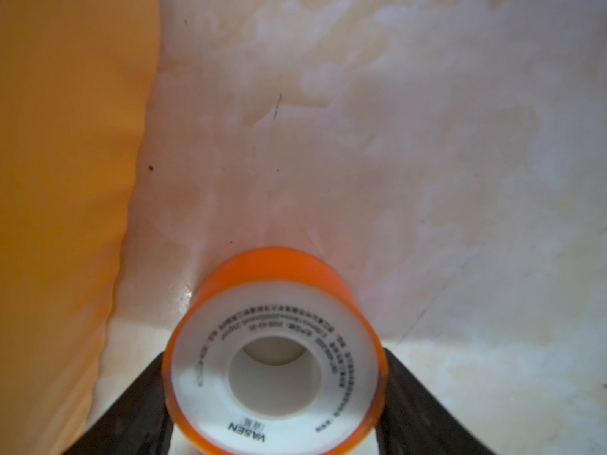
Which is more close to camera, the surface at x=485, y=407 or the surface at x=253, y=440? The nearer one is the surface at x=253, y=440.
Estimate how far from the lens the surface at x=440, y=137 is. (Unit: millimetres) Depth: 93 mm.
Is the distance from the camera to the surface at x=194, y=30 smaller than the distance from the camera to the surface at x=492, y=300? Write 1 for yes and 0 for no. 1
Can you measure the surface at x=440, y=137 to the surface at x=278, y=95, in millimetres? Approximately 57 mm.
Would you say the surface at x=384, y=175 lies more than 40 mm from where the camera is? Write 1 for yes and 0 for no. 1
